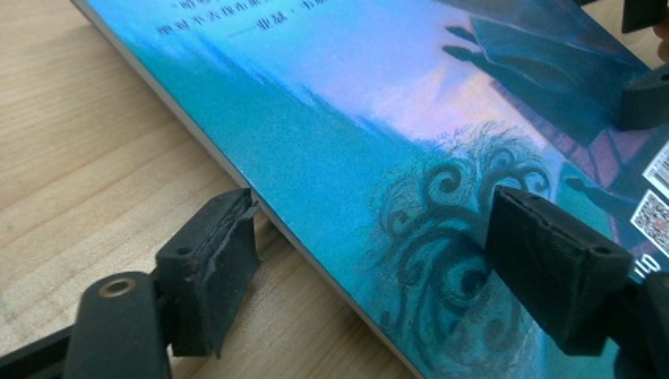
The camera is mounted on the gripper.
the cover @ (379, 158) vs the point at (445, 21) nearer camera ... cover @ (379, 158)
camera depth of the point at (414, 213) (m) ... 0.098
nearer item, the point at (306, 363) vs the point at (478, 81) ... point at (306, 363)
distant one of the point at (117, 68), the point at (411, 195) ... point at (117, 68)
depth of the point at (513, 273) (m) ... 0.086
